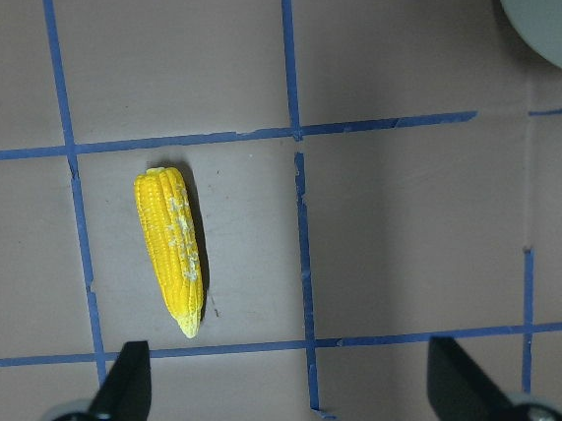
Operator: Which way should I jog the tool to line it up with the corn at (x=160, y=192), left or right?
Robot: From what I can see, left.
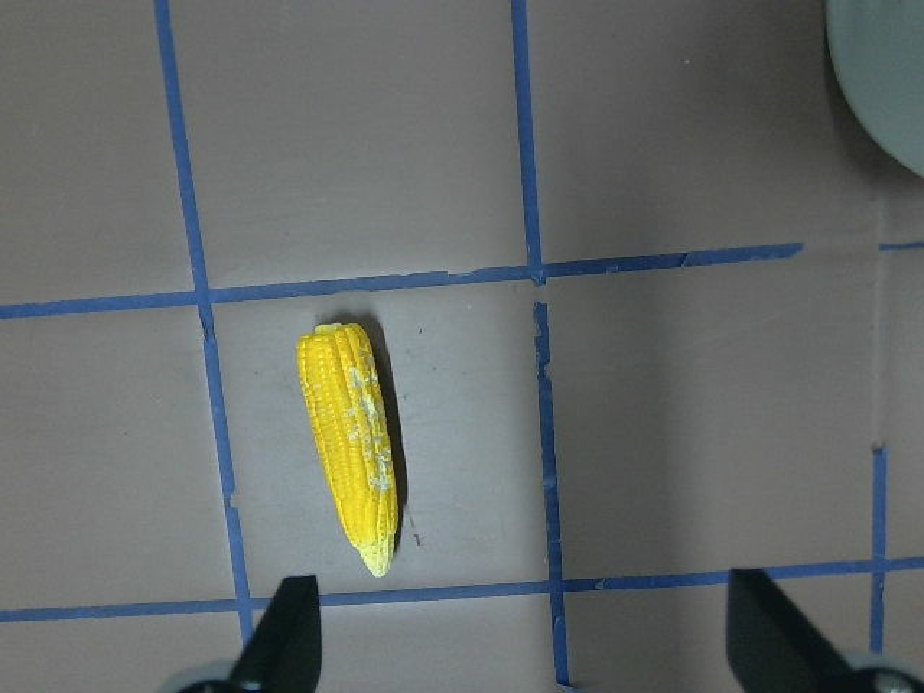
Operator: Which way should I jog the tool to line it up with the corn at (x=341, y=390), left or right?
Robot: From what I can see, left.
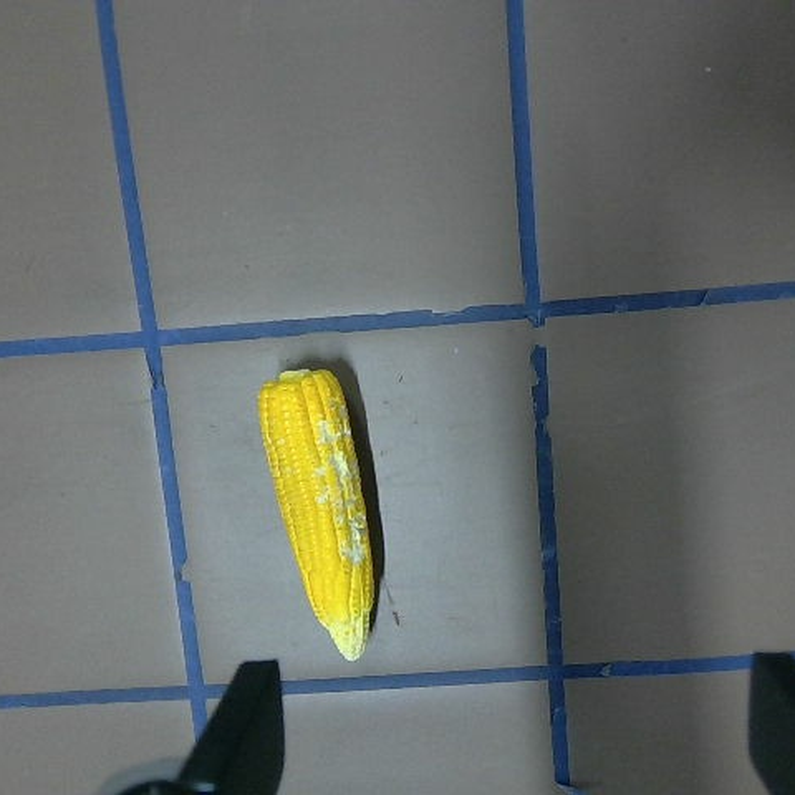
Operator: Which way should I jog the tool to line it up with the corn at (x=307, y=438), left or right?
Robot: From what I can see, left.
